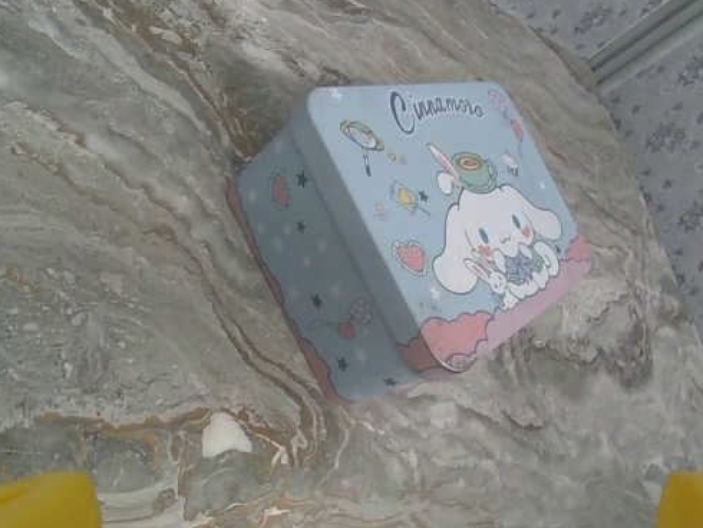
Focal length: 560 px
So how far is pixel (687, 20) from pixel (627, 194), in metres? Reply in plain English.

The distance separating pixel (687, 20) and pixel (627, 194) is roughly 0.231 meters.

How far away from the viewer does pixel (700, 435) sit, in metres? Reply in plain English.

Pixel (700, 435) sits 0.540 meters from the camera.

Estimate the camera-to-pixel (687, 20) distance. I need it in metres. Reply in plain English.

The z-distance from the camera to pixel (687, 20) is 0.689 meters.

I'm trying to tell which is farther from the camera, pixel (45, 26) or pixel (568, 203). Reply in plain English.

Of pixel (45, 26) and pixel (568, 203), the one sitting further away is pixel (568, 203).

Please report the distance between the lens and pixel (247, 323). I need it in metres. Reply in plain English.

The camera sees pixel (247, 323) at a depth of 0.257 meters.

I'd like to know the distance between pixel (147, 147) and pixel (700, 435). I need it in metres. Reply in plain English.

The estimated distance from pixel (700, 435) to pixel (147, 147) is 0.566 meters.

